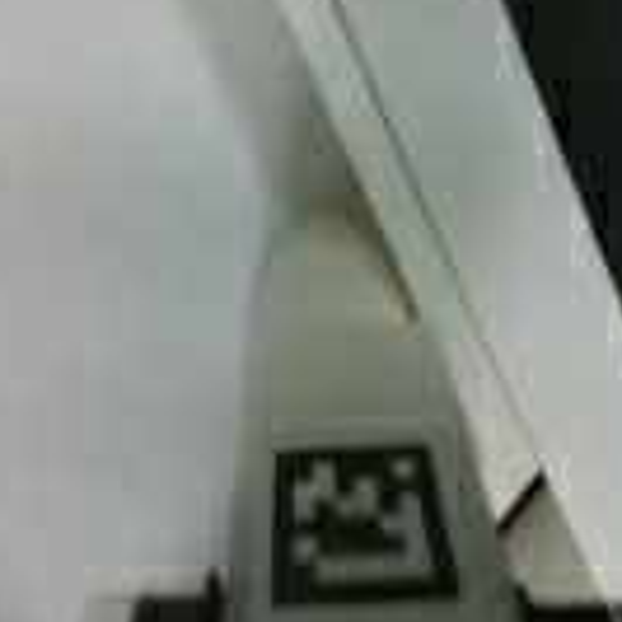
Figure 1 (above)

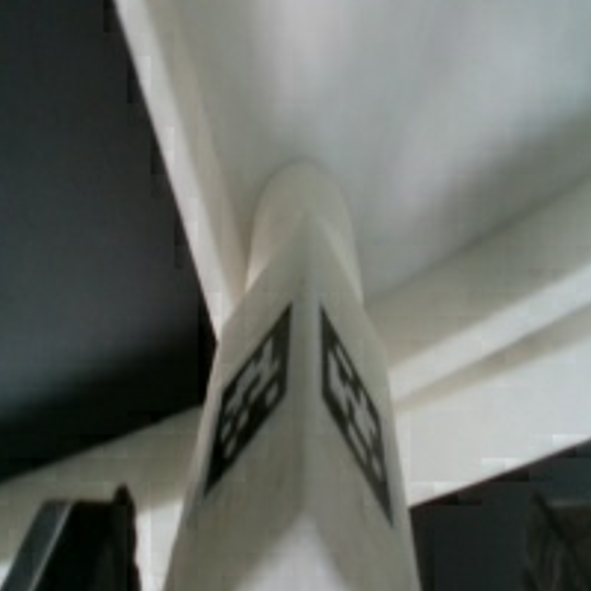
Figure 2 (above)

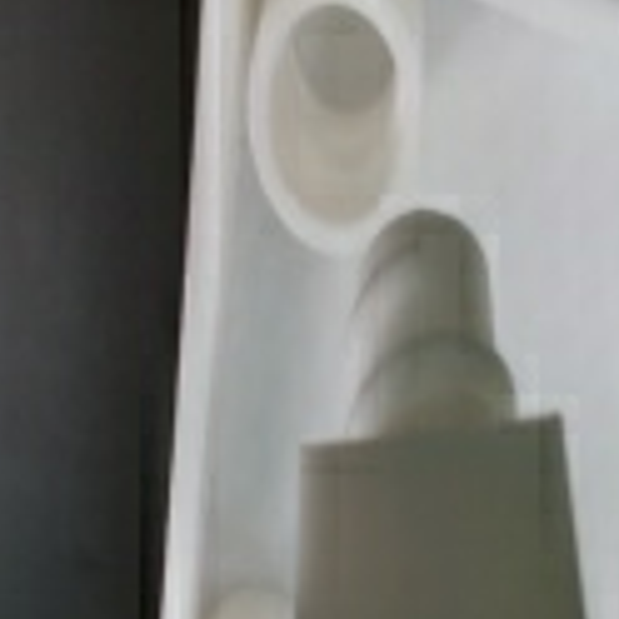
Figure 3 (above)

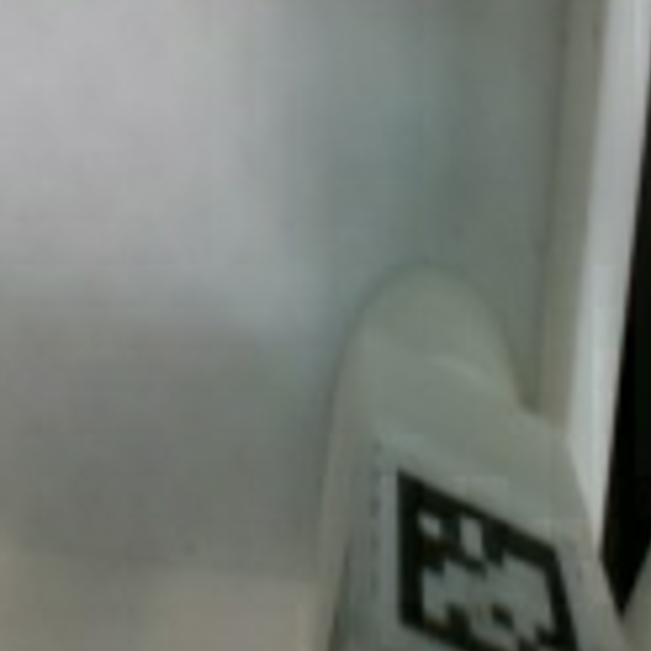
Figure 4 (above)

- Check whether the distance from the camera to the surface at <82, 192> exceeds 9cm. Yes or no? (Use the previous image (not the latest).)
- yes
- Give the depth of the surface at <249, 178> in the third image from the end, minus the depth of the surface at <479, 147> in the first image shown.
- 2.6cm
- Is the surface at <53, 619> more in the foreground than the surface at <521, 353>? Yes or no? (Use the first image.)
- no
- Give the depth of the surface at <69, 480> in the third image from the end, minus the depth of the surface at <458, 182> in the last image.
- 3.0cm
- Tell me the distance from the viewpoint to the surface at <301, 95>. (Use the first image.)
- 14.5cm
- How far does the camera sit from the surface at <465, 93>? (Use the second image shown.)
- 14.2cm
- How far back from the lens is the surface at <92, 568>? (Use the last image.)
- 15.6cm
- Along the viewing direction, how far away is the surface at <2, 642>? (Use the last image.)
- 14.4cm
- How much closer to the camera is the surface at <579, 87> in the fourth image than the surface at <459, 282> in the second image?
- 2.1cm
